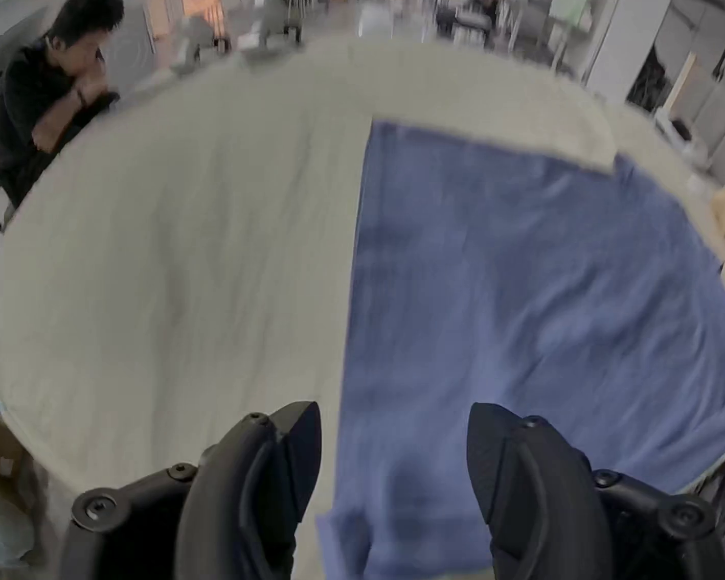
Operator: How far does the camera sit from pixel (170, 274), in millimetres?
Robot: 235 millimeters
Operator: How far does the camera sit from pixel (396, 419), in millimetres?
Robot: 183 millimeters
Operator: How far does the camera sit from pixel (196, 428), in millimetres?
Robot: 174 millimeters
